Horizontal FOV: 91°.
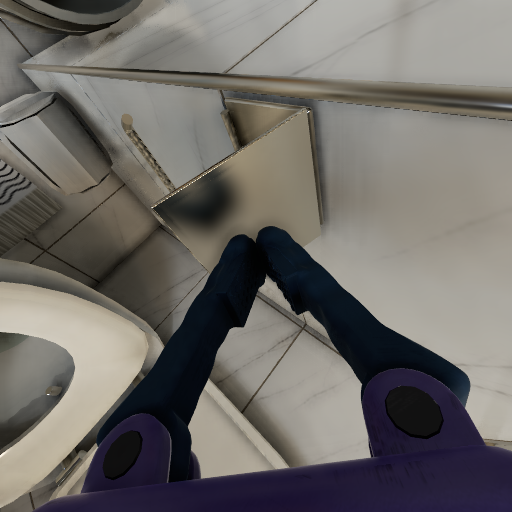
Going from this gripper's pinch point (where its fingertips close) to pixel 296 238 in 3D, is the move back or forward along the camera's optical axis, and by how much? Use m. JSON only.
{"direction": "forward", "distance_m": 0.048}

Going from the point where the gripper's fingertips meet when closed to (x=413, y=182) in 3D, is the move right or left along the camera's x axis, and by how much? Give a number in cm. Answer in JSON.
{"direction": "right", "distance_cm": 7.4}

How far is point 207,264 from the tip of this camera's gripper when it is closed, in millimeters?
37

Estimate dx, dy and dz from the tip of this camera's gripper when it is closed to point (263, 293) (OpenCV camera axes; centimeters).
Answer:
(1.5, 9.2, 46.3)

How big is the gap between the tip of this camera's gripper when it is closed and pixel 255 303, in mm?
477

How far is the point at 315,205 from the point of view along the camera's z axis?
0.170 m

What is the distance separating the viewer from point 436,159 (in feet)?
0.350

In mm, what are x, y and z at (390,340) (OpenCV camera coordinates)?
(34, 21, 63)

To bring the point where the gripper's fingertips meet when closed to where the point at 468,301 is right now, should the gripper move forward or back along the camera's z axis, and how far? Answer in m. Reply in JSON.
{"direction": "forward", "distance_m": 0.024}

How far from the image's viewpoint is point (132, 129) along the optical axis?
15.5 cm

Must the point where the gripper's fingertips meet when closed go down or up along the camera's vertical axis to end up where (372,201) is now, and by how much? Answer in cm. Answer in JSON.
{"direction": "up", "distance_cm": 3.0}

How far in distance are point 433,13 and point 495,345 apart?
8.10 inches

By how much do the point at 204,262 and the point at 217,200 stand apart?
0.041m

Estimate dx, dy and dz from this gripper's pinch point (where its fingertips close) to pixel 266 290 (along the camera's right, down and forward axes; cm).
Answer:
(2.0, 7.8, 41.3)

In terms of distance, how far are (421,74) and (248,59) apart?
108 millimetres

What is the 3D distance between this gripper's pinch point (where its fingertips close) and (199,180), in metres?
0.048

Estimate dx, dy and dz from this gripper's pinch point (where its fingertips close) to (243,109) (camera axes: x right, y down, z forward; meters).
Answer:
(-0.010, -0.089, 0.020)

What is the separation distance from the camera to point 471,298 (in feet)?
0.510

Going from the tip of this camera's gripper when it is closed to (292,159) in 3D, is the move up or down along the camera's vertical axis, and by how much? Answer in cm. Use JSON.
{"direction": "up", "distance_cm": 5.0}

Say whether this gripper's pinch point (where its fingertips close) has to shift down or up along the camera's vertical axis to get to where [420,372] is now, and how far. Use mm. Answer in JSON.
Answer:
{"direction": "down", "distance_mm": 27}
